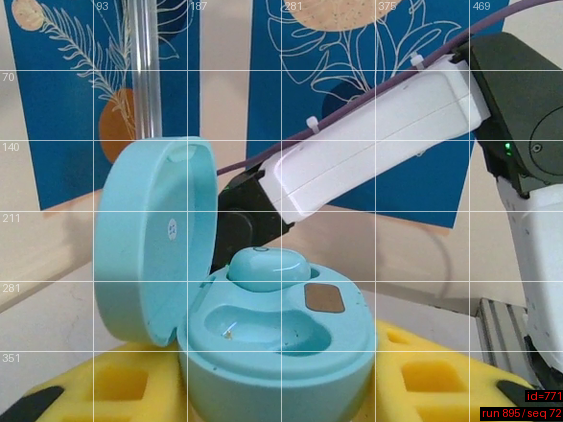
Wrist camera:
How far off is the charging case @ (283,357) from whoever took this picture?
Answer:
Around 6.9 cm.
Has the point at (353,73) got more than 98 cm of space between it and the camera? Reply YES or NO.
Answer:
NO.
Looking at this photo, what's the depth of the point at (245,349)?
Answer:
Around 7.1 cm.
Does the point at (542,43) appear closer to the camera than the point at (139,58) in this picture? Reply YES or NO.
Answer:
YES.
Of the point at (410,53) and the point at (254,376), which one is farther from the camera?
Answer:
The point at (410,53).
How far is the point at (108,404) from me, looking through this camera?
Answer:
Around 6.5 cm.
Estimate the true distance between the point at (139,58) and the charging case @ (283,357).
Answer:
Around 83.2 cm.
